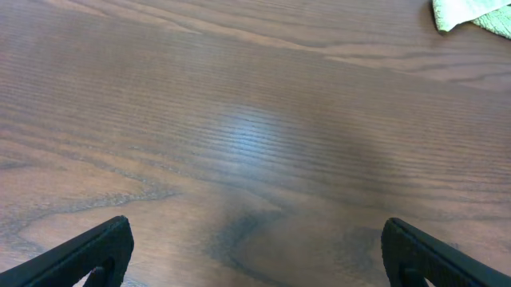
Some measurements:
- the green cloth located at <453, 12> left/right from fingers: 0.256 m right
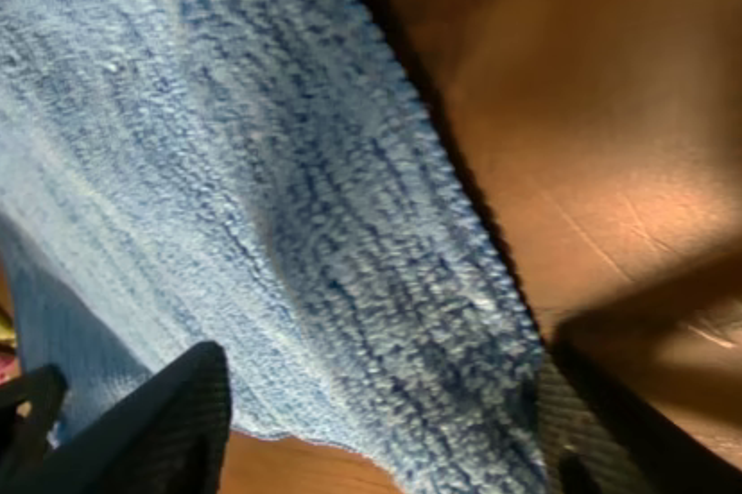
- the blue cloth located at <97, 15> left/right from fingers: 0.056 m left
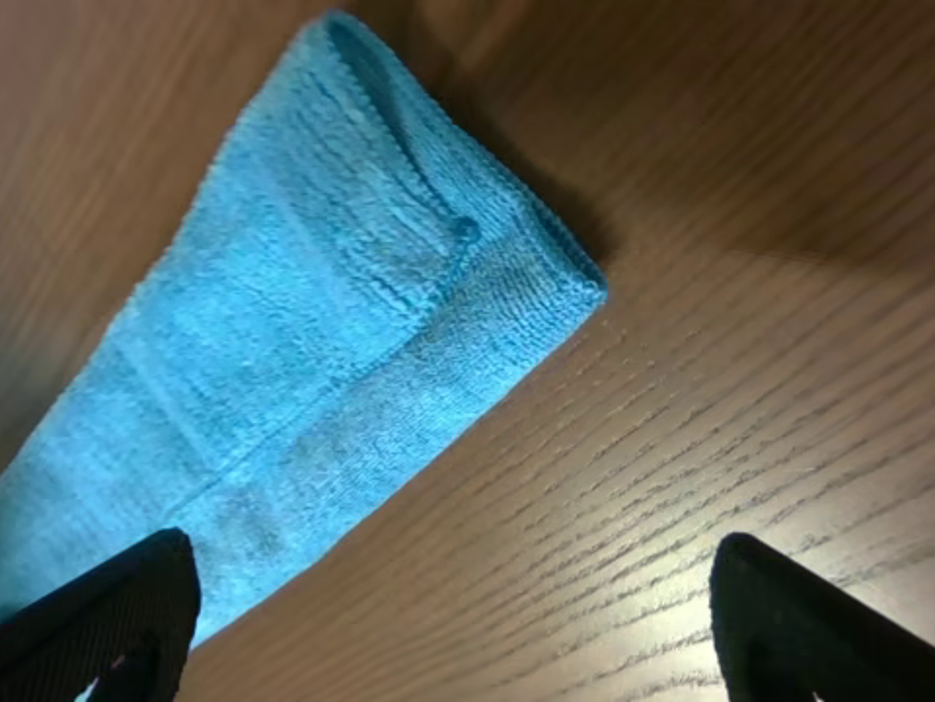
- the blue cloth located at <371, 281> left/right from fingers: 0.019 m left
